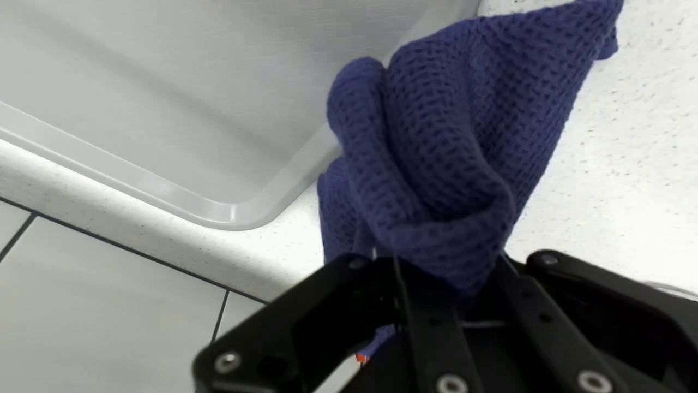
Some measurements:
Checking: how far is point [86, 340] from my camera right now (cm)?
35.4
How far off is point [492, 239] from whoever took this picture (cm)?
10.8
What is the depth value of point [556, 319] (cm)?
8.7
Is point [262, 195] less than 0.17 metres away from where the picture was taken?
No
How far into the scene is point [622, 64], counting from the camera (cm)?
23.8
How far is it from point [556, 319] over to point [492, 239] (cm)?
2.6
